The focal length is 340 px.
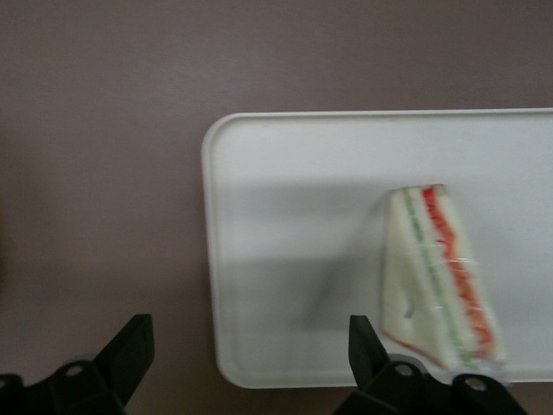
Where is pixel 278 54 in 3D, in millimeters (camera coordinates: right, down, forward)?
(0, -130, 275)

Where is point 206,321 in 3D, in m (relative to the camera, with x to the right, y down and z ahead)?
(-0.071, 0.108, 0.330)

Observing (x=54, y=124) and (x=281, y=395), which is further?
(x=281, y=395)

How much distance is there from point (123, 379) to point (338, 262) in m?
0.224

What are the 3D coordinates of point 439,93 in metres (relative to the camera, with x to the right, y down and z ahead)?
(0.136, -0.100, 0.282)

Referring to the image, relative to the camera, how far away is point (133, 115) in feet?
0.937

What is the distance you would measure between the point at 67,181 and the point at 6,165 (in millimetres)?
54

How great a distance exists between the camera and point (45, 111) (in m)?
0.285

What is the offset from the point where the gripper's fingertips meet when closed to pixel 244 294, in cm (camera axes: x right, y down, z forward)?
(-2.0, 2.6, 15.7)

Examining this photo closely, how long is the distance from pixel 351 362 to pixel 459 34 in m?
0.272

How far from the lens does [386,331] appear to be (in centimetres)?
32.0

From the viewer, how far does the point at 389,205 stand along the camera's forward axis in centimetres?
30.0

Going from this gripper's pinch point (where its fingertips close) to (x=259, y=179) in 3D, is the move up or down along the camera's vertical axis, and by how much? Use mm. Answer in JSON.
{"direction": "up", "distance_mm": 81}

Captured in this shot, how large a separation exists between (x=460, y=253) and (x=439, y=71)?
15.2 cm

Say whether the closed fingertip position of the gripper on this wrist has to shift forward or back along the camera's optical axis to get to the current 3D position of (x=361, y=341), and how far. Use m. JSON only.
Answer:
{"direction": "back", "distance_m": 0.040}

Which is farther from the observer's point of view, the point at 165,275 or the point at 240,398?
the point at 240,398

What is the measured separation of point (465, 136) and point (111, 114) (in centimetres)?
30.5

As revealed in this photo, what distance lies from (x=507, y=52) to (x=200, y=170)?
276mm

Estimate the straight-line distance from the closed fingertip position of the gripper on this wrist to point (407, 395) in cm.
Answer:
8.6

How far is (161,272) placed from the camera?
31.8 centimetres

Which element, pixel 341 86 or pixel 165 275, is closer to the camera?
pixel 341 86

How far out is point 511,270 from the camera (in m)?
0.317

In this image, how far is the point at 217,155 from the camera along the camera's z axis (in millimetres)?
291

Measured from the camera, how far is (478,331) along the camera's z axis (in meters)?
0.207

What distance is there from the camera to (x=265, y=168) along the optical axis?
0.294m
